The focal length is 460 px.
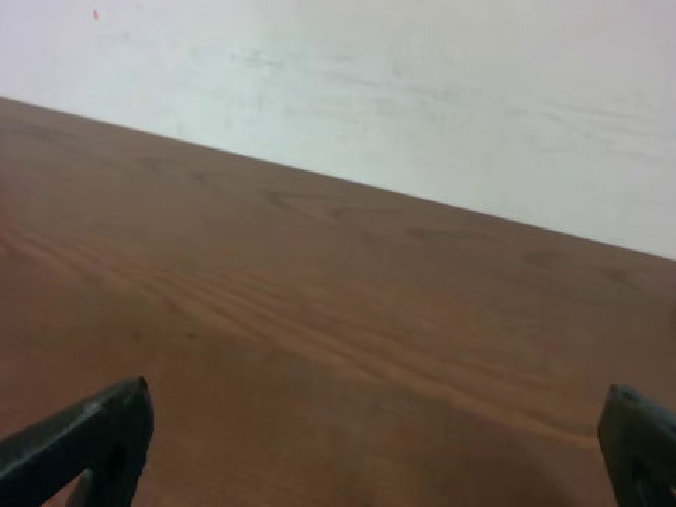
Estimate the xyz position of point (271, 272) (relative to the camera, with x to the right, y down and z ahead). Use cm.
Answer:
(-6.3, 1.8, 44.5)

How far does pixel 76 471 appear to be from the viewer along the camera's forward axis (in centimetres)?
7.7

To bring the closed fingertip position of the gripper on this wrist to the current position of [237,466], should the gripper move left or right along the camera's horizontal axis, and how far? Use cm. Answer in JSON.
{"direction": "left", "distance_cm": 6.5}

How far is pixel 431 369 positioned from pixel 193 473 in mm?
176

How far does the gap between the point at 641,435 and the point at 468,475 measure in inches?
8.60

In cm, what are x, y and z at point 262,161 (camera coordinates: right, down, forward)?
(-11.2, -13.9, 70.1)

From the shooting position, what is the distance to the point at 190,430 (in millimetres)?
289

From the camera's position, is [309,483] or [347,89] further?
[347,89]

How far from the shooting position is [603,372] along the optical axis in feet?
1.15

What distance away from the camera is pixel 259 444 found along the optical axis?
28.2 centimetres

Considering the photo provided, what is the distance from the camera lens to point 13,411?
294 mm

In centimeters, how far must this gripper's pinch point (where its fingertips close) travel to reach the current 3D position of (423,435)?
22.0

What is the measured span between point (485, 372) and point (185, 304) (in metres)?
0.25

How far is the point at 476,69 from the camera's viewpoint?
0.53 metres

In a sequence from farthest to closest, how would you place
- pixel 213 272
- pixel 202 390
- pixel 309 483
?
pixel 213 272, pixel 202 390, pixel 309 483

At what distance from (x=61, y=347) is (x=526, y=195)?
0.51 meters

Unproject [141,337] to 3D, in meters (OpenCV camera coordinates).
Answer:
(-0.147, 0.063, 0.357)

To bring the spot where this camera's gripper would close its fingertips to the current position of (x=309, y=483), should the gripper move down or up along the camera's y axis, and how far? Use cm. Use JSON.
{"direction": "down", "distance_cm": 9.7}

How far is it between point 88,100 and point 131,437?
849 millimetres

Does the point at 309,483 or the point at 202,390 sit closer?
the point at 309,483

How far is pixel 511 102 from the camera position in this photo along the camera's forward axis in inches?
20.79

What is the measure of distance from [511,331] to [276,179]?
38.9cm

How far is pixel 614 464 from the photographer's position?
0.281ft

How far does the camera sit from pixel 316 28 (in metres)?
0.59

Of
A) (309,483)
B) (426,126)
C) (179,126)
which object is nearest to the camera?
(309,483)

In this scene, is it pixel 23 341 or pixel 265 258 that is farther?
pixel 265 258

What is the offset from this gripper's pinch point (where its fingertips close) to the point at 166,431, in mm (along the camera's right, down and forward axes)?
(-111, 74, 193)
